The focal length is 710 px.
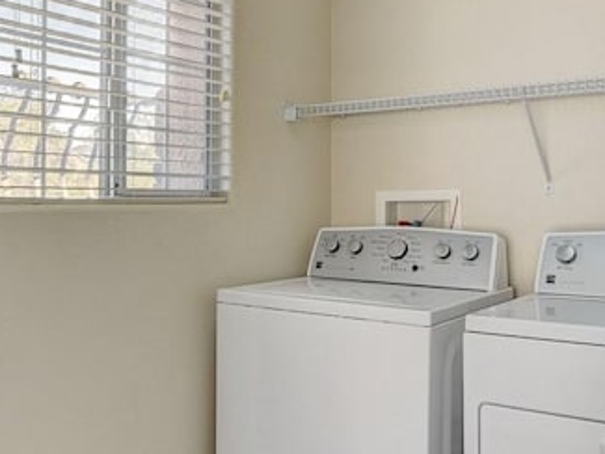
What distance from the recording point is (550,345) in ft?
5.12

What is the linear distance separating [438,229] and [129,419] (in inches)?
43.6

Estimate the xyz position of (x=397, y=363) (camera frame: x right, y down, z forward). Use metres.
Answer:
(0.22, 0.32, 1.72)

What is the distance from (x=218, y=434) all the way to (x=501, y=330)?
88 centimetres

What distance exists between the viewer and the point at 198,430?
2066mm

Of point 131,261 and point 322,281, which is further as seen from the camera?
point 322,281

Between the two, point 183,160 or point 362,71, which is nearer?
point 183,160

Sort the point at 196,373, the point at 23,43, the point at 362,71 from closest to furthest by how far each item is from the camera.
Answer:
the point at 23,43, the point at 196,373, the point at 362,71

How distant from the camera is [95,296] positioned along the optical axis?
1.74 m

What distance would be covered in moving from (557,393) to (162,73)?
129 cm

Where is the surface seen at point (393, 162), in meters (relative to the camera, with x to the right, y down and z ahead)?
(0.31, -0.22, 2.50)

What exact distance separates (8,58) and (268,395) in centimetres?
109

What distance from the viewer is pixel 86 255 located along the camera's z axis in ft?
5.64

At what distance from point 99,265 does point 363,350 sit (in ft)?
2.26

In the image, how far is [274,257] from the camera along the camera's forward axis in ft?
7.74

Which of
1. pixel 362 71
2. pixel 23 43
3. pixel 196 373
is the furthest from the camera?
pixel 362 71

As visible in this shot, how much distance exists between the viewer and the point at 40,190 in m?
1.64

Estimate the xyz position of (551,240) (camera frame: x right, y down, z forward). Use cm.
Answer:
(71, 4, 213)

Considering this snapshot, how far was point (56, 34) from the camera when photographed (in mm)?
1650

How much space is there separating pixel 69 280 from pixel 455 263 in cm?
114

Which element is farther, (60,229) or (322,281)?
(322,281)

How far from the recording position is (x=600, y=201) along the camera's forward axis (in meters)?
2.15

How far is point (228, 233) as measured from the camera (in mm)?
2159
